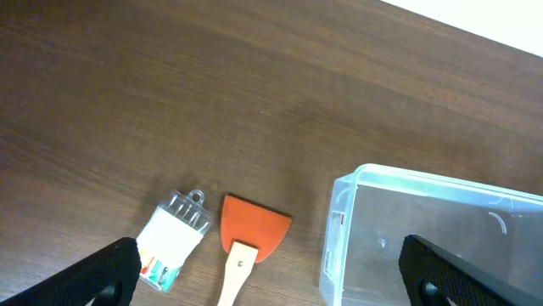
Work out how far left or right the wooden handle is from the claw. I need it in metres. 0.041 m left.
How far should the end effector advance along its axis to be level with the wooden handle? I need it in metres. 0.186 m.
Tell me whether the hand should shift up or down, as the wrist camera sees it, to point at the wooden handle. Down.
